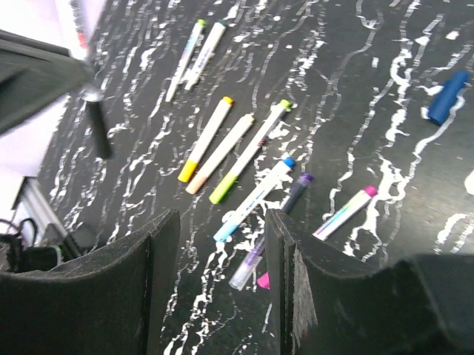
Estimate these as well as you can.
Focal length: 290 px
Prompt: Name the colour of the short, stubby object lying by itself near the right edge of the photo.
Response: Dark blue

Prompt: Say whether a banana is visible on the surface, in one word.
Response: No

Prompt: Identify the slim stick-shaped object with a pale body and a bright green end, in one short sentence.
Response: It looks like a green marker pen.

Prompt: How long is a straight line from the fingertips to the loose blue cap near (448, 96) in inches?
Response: Approx. 8.0 in

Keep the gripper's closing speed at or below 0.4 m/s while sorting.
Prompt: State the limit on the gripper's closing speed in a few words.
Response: 0.4 m/s

